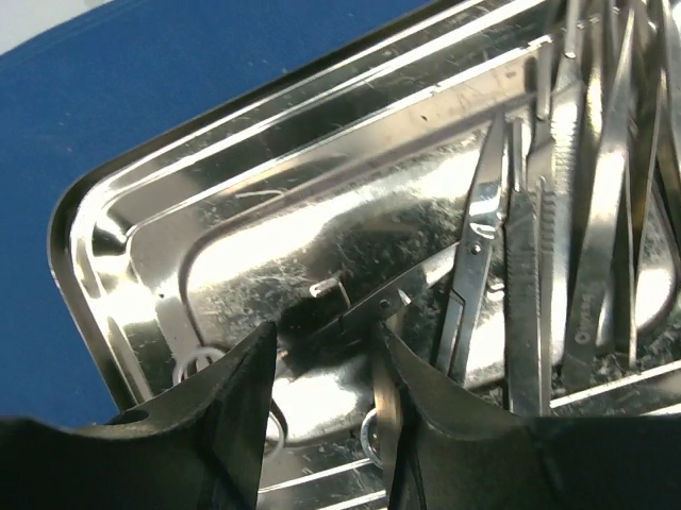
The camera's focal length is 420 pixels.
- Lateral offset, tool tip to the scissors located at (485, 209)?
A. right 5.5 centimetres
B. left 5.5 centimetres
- A. right 5.5 centimetres
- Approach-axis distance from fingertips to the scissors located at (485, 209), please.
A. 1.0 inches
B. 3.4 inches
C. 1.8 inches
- A. 1.0 inches
